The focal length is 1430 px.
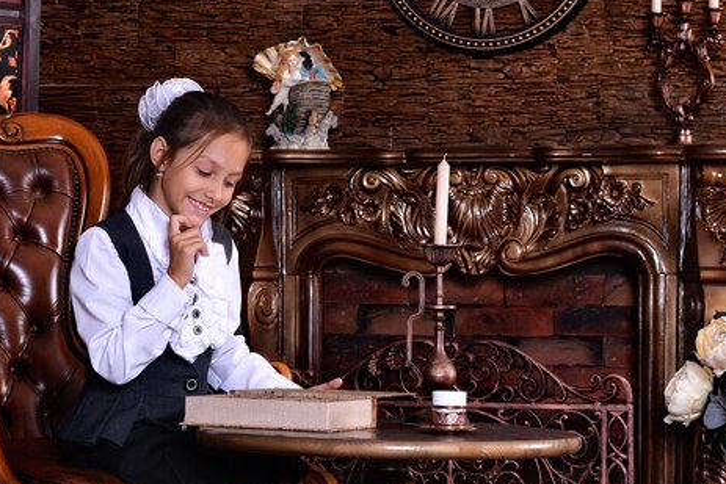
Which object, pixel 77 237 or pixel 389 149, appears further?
pixel 389 149

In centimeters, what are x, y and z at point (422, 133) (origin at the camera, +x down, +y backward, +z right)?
(-34, -445, 18)

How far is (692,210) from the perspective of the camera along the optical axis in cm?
397

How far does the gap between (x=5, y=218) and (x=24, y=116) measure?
0.94 ft

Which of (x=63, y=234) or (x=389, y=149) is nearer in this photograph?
(x=63, y=234)

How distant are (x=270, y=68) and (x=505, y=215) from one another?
923mm

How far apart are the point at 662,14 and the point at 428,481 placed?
154 cm

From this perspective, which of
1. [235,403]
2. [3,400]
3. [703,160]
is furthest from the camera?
[703,160]

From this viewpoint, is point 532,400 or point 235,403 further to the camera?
point 532,400

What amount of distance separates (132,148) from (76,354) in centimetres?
57

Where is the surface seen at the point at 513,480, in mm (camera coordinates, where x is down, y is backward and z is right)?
(680, -4089, 429)

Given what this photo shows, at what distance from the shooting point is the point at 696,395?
3803 millimetres

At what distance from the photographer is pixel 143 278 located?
2.78m

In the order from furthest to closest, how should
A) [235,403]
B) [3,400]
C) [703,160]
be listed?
[703,160] → [3,400] → [235,403]

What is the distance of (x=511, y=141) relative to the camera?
14.4 feet

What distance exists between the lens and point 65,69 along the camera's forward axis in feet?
15.3

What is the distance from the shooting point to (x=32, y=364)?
327cm

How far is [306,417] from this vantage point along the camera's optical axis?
225cm

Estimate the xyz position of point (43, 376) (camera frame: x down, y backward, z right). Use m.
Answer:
(0.31, -3.27, -0.73)

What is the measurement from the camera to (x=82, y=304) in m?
2.74

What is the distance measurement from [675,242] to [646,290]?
6.1 inches

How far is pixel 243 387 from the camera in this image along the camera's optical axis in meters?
2.96

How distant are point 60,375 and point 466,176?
138 centimetres
